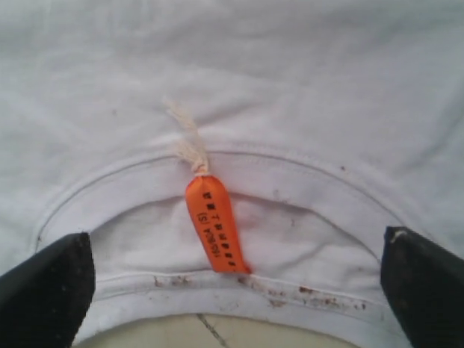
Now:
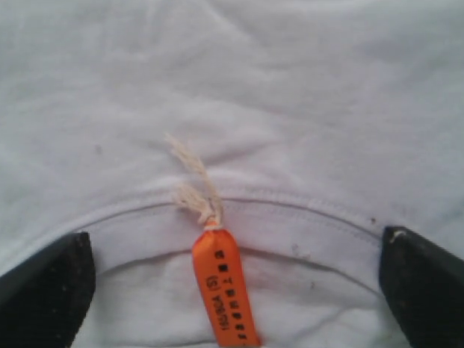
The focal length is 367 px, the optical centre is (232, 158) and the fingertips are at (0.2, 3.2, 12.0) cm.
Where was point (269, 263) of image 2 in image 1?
[255, 206]
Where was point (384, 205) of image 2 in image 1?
[354, 156]
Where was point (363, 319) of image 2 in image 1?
[337, 254]
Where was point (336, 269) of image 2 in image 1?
[312, 210]
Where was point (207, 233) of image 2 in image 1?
[197, 178]
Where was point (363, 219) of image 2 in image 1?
[334, 167]
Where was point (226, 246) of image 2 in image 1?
[213, 189]
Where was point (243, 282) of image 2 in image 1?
[233, 220]
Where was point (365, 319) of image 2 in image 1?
[339, 254]
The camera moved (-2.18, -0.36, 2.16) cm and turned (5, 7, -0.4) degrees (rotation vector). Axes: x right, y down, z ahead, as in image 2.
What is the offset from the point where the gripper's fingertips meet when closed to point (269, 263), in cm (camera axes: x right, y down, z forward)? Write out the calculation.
In image 1: (255, 206)
Lens distortion: small
Without the rotation = (255, 206) rotated by (-5, -7, 0.4) degrees = (210, 239)
Shift in x = 210 - 269 = -59 px
Pixels from centre = 210 - 232 = -22 px
Depth = (focal length * move right - pixels from centre * move ahead) / shift = (367 * (-2.18) - (-22) * 2.16) / (-59) = (-800.06 - (-47.52)) / (-59) = -752.54 / (-59) = 12.8 cm
Right of the camera = (x - centre x) * depth / focal length = (269 - 232) * 12.8 / 367 = 1.3 cm
Down from the camera = (y - centre y) * depth / focal length = (263 - 158) * 12.8 / 367 = 3.7 cm
From the fingertips = (right, down, depth) - fingertips = (1.3, 3.7, 12.8) - (0.2, 3.2, 12.0) = (1.1, 0.5, 0.8) cm
Between the fingers? maybe
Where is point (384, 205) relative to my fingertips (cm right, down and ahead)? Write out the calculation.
In image 1: (354, 156)
Lens distortion: small
Without the rotation = (354, 156) rotated by (-5, -7, 0.4) degrees = (306, 188)
Shift in x = 306 - 384 = -78 px
Pixels from centre = 306 - 232 = 74 px
Depth = (focal length * move right - pixels from centre * move ahead) / shift = (367 * (-2.18) - 74 * 2.16) / (-78) = (-800.06 - 159.84) / (-78) = -959.9 / (-78) = 12.3 cm
Right of the camera = (x - centre x) * depth / focal length = (384 - 232) * 12.3 / 367 = 5.1 cm
Down from the camera = (y - centre y) * depth / focal length = (205 - 158) * 12.3 / 367 = 1.6 cm
From the fingertips = (right, down, depth) - fingertips = (5.1, 1.6, 12.3) - (0.2, 3.2, 12.0) = (4.9, -1.6, 0.3) cm
Between the fingers? maybe
